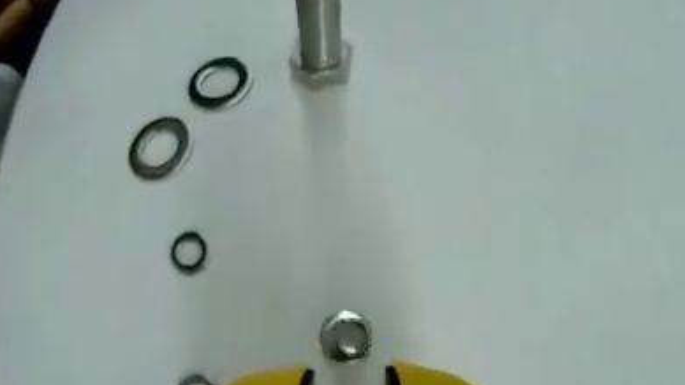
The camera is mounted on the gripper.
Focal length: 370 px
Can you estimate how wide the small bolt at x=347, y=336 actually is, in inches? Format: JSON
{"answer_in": 0.8}
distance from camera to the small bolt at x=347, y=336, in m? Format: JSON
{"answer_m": 0.140}
